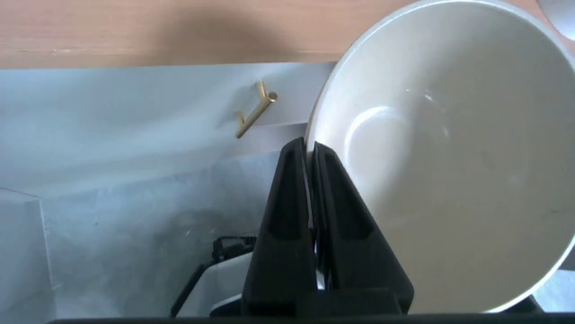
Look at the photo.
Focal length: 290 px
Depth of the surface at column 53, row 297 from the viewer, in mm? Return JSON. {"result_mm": 741}
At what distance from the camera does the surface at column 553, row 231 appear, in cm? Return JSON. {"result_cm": 16.0}
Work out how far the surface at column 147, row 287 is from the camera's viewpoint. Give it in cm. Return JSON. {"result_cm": 84.0}
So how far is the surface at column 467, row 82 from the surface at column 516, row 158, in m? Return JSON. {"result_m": 0.056}
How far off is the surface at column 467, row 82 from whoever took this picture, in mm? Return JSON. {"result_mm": 180}
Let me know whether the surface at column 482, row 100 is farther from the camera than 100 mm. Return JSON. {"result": true}
